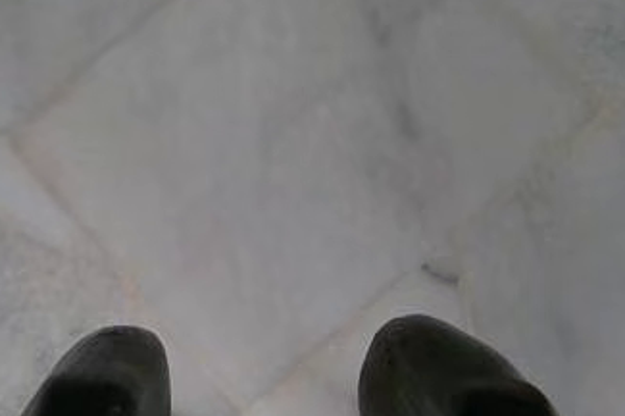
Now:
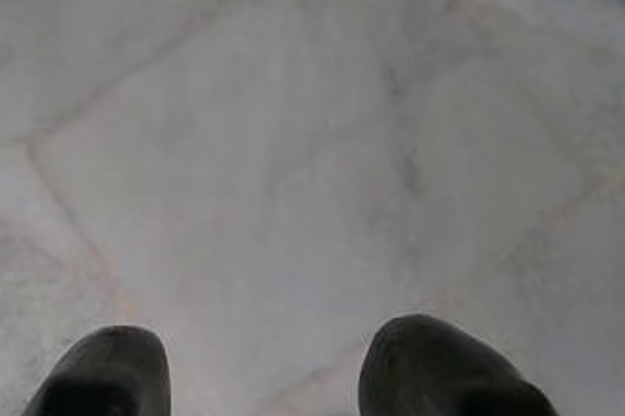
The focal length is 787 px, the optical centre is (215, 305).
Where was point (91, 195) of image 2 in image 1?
[81, 180]
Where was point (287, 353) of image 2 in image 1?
[301, 317]
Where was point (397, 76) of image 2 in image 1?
[380, 21]
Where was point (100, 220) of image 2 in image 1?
[94, 204]
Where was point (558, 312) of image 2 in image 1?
[571, 244]
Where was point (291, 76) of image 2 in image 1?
[272, 34]
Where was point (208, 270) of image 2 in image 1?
[211, 242]
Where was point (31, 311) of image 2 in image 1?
[35, 305]
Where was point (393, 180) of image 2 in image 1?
[388, 128]
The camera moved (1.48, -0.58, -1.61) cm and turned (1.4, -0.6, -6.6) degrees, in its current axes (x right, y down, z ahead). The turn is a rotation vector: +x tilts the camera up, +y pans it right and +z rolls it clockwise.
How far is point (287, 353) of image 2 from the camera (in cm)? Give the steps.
Match in image 1: (301, 317)
Lens distortion: small
Without the rotation = (301, 317) rotated by (-1.4, 0.6, 6.6) degrees = (306, 347)
Disparity in x = 306 - 287 = 19 px
Pixels from centre = 306 - 215 = 91 px
Depth = (focal length * move right - pixels from centre * move ahead) / disparity = (787 * 1.48 - 91 * (-1.61)) / 19 = (1164.76 - (-146.51)) / 19 = 1311.27 / 19 = 69.0 cm
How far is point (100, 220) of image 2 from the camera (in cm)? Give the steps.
Match in image 1: (94, 204)
Lens distortion: small
Without the rotation = (94, 204) rotated by (-1.4, 0.6, 6.6) degrees = (114, 211)
Disparity in x = 114 - 100 = 14 px
Pixels from centre = 114 - 215 = -101 px
Depth = (focal length * move right - pixels from centre * move ahead) / disparity = (787 * 1.48 - (-101) * (-1.61)) / 14 = (1164.76 - 162.61) / 14 = 1002.15 / 14 = 71.6 cm
